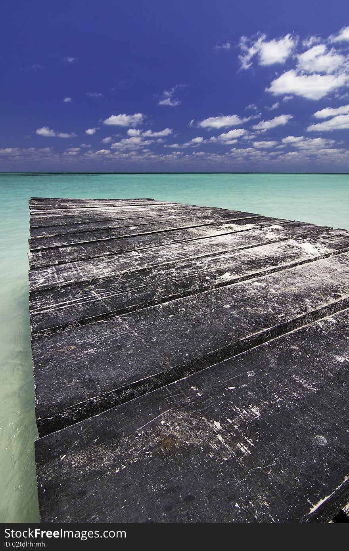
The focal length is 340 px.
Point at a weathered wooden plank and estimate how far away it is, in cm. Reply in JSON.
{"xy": [165, 254], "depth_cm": 161.9}
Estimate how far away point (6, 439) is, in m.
1.24
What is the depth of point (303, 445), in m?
0.67
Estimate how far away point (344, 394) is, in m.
0.77
